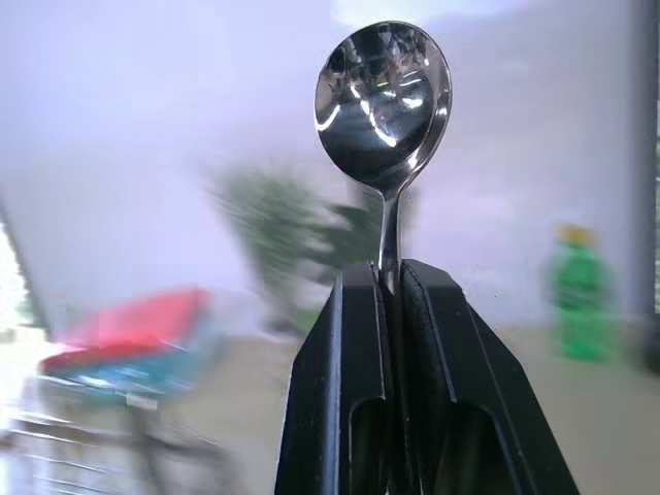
Which is nearest the camera out of pixel (304, 375) and pixel (389, 26)? Tell me briefly. Pixel (304, 375) is nearer the lens.
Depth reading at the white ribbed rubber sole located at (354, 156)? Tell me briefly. I don't see a white ribbed rubber sole.
Point to a spoon, then give the depth in centimeters. (384, 98), 11.1 centimeters
